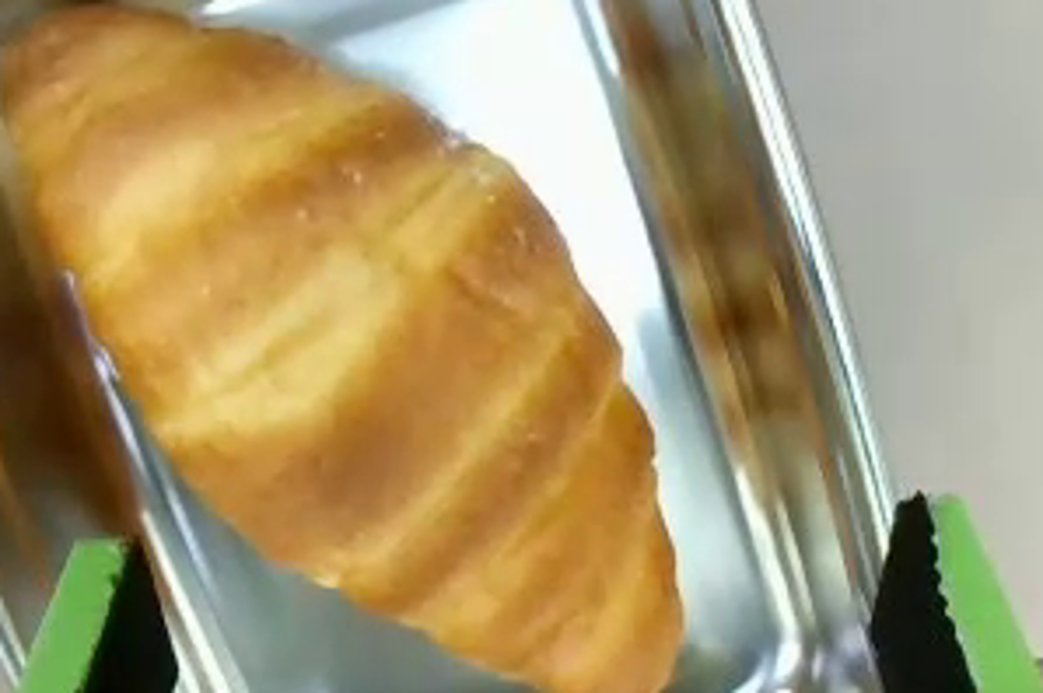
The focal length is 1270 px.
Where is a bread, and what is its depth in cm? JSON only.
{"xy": [344, 348], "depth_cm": 17.5}
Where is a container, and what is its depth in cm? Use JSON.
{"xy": [757, 267], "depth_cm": 18.4}
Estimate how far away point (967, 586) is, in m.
0.12
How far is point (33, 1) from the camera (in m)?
0.18
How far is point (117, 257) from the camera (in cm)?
18.4
